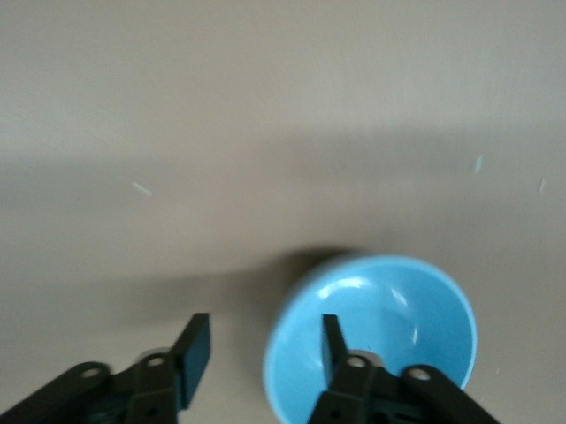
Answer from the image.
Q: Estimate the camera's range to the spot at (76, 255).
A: approximately 211 millimeters
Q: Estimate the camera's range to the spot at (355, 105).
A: approximately 216 millimeters
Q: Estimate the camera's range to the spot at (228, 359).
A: approximately 242 millimeters
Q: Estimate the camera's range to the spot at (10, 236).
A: approximately 203 millimeters
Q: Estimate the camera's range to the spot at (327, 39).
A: approximately 205 millimeters
